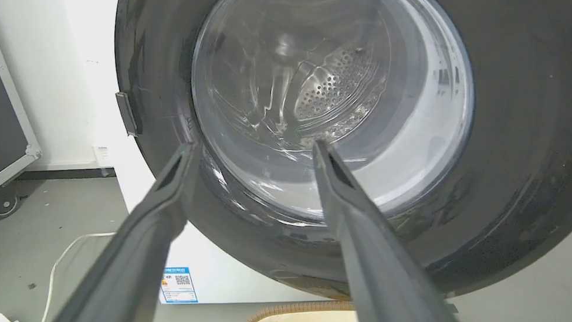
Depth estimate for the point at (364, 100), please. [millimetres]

435

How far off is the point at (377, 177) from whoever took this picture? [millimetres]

477

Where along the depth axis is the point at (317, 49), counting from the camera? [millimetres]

394

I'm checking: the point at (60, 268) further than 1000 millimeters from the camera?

no

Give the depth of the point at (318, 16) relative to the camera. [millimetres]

366

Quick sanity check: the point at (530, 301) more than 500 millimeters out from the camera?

yes

